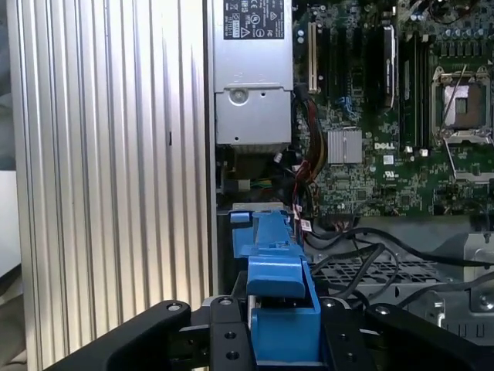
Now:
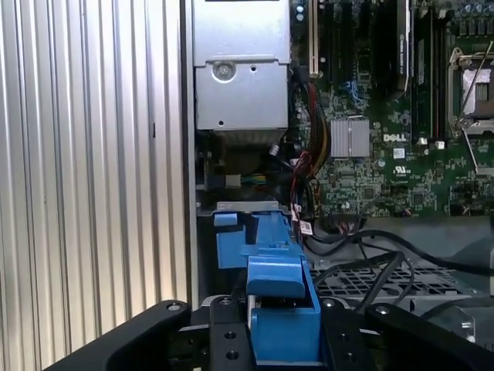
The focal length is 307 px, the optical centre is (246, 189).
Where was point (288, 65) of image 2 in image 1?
[291, 91]
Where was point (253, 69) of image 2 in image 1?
[263, 94]
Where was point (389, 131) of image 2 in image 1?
[379, 140]
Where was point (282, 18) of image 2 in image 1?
[287, 53]
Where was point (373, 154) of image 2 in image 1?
[366, 160]
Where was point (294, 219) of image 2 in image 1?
[296, 217]
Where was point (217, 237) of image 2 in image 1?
[233, 232]
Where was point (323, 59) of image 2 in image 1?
[320, 77]
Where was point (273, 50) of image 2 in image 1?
[279, 79]
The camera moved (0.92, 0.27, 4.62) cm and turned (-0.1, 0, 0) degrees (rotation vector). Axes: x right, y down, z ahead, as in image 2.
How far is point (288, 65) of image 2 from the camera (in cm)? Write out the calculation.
Same point in image 1: (291, 91)
Lens distortion: small
Without the rotation = (291, 91) rotated by (0.1, 0, 0) degrees = (291, 90)
Disparity in y = 90 - 65 = 25 px
Pixels from centre = 90 - 189 = -99 px
Depth = (focal length * move down - pixels from centre * move ahead) / disparity = (307 * 0.27 - (-99) * 4.62) / 25 = (82.89 - (-457.38)) / 25 = 540.27 / 25 = 21.6 cm
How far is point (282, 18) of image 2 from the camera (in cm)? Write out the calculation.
Same point in image 1: (287, 53)
Lens distortion: small
Without the rotation = (287, 53) rotated by (0.1, 0, 0) degrees = (287, 52)
Disparity in y = 52 - 18 = 34 px
Pixels from centre = 52 - 189 = -137 px
Depth = (focal length * move down - pixels from centre * move ahead) / disparity = (307 * 0.27 - (-137) * 4.62) / 34 = (82.89 - (-632.94)) / 34 = 715.83 / 34 = 21.1 cm
